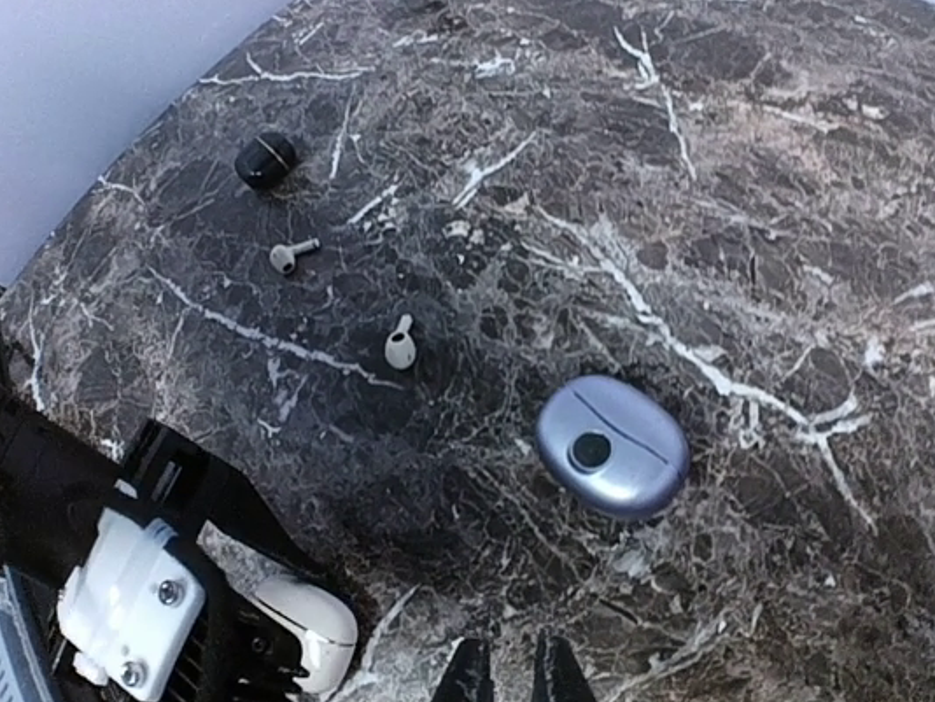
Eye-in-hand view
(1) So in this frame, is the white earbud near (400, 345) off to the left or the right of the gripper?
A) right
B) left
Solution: B
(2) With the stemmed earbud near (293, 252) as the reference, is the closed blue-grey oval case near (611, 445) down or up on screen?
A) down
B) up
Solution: A
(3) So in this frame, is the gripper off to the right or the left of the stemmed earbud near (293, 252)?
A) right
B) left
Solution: A
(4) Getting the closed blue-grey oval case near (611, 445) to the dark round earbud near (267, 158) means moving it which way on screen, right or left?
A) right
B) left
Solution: B
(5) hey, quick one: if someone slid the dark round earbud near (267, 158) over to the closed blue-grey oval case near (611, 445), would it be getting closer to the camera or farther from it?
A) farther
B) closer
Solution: B
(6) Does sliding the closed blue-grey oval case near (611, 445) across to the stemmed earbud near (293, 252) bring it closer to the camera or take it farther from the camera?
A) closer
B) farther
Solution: B
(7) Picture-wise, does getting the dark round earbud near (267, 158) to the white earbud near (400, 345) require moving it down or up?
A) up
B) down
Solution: B
